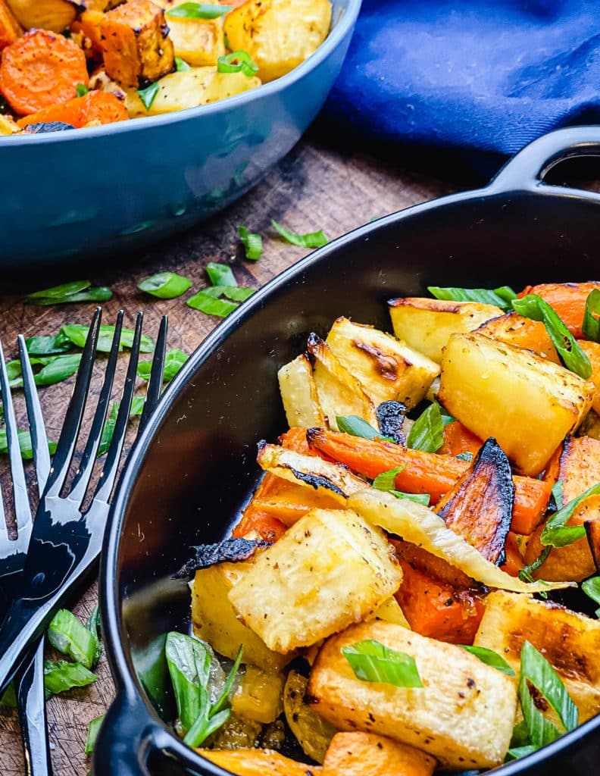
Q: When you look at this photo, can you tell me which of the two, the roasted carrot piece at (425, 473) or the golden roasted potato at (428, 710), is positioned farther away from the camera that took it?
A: The roasted carrot piece.
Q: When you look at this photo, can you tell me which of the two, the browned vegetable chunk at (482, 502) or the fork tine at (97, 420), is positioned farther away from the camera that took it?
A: The fork tine.
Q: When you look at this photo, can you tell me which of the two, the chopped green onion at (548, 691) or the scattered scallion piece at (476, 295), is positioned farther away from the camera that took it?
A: The scattered scallion piece.
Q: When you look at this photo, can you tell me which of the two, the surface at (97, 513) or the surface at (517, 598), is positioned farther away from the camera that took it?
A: The surface at (97, 513).
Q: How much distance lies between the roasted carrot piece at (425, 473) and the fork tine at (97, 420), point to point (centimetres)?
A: 9.9 cm.
